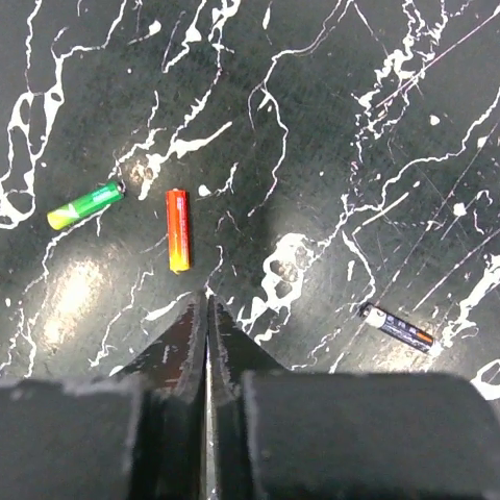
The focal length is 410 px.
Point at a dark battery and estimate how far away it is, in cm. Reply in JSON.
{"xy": [375, 317], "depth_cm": 21.6}
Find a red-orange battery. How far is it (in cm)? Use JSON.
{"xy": [176, 198], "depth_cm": 21.7}
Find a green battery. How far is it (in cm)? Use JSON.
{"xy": [96, 200], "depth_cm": 21.9}
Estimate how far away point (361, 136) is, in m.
0.214
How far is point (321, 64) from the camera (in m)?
0.212
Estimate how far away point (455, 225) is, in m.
0.215
